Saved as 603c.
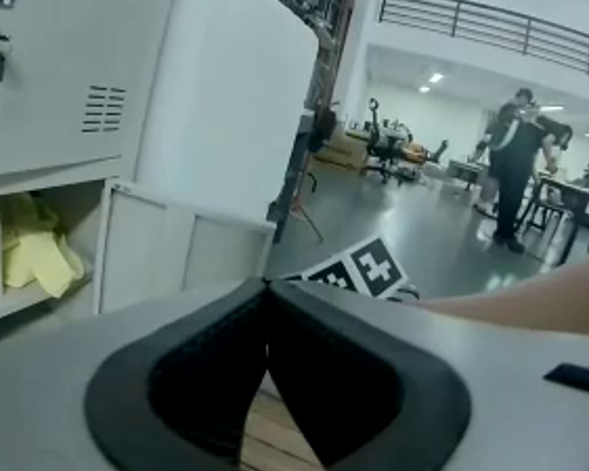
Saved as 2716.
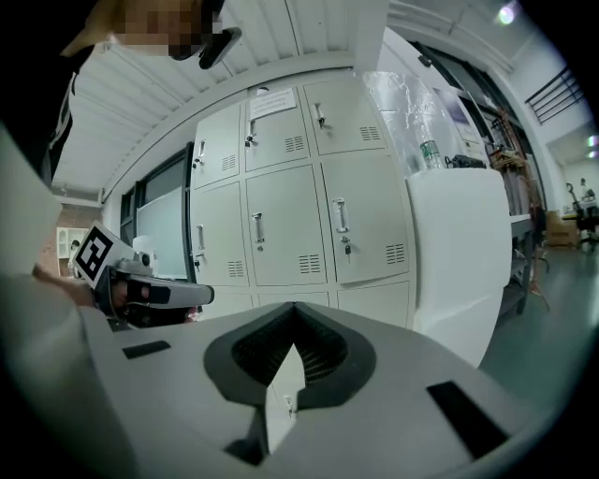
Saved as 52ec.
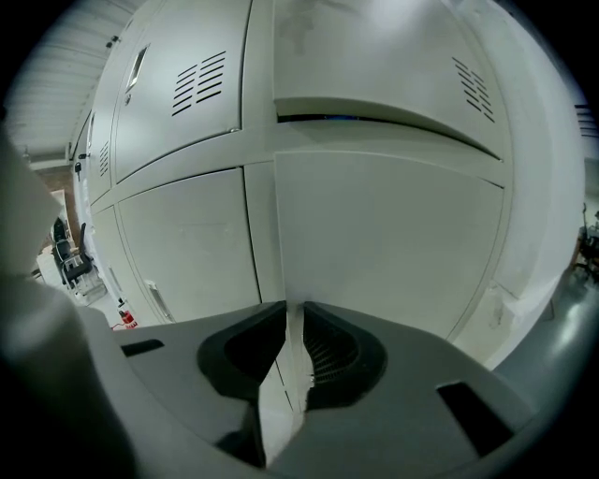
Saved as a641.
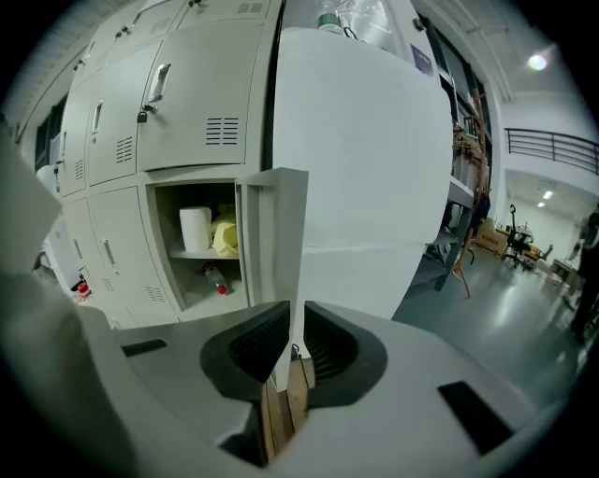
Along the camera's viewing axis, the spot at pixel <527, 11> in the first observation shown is 381 cm out.
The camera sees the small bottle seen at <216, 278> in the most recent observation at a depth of 52 cm.
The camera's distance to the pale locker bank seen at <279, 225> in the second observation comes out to 49 cm.
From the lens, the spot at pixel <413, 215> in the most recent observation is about 31 cm away.
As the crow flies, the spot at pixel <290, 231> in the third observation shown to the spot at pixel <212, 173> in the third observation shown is 9 cm.
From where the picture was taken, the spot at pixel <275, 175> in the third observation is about 10 cm away.
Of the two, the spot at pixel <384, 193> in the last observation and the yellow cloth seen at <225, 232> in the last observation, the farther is the yellow cloth seen at <225, 232> in the last observation.
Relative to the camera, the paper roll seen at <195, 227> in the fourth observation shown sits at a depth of 36 cm.
